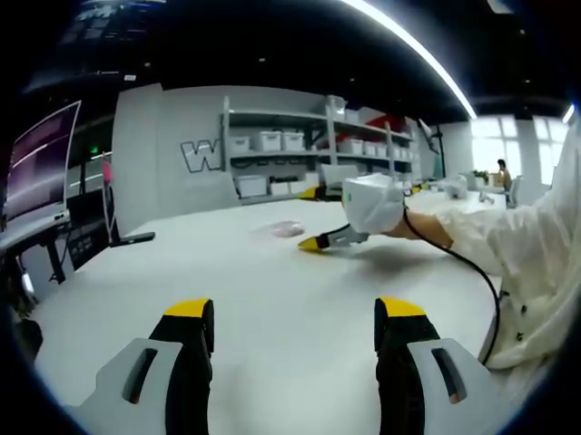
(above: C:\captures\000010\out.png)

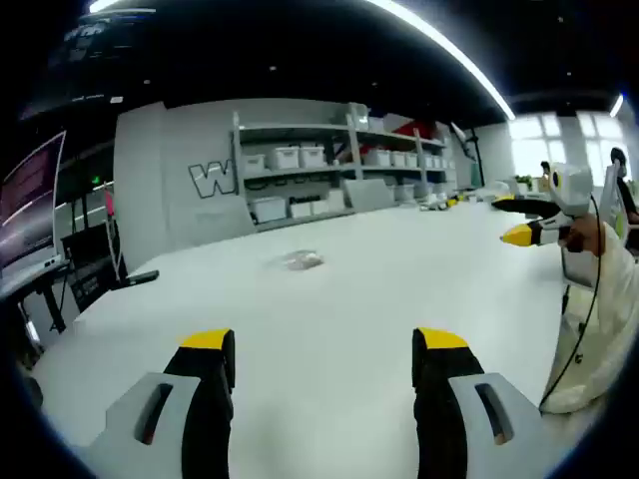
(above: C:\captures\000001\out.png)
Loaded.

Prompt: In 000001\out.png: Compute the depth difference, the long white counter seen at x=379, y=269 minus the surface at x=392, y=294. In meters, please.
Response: 0.10 m

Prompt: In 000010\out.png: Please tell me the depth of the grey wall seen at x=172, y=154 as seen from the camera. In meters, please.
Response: 2.24 m

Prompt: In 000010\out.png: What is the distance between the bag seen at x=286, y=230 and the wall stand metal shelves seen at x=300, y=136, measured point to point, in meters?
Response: 2.25 m

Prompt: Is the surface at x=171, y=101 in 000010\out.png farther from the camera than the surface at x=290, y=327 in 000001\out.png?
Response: Yes

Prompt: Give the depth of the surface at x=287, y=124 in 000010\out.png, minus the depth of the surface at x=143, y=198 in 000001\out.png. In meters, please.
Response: 0.85 m

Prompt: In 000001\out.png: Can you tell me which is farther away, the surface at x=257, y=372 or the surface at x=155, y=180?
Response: The surface at x=155, y=180

